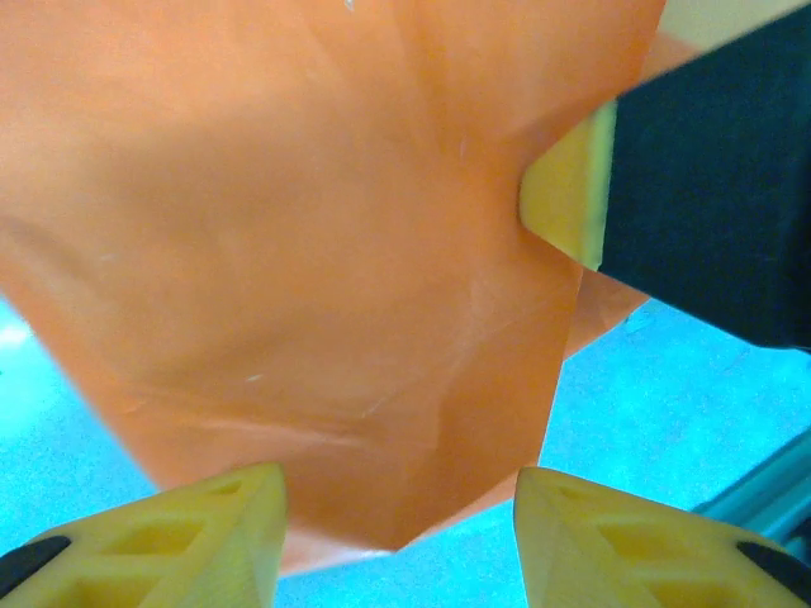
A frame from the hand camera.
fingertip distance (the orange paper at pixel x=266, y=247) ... 3 inches
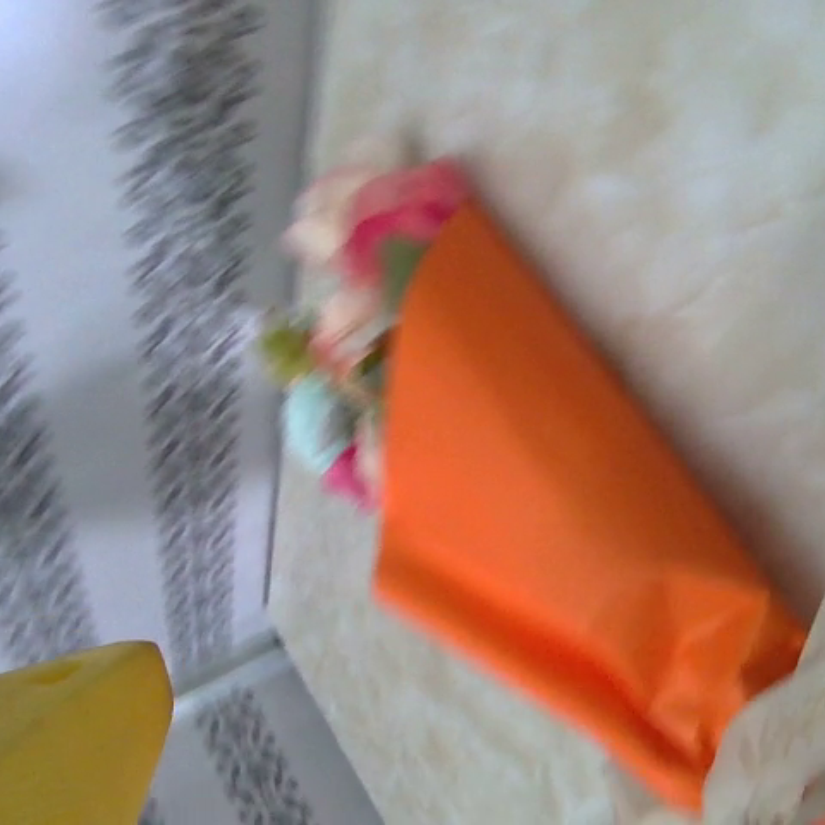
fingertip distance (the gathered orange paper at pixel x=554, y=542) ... 6 inches
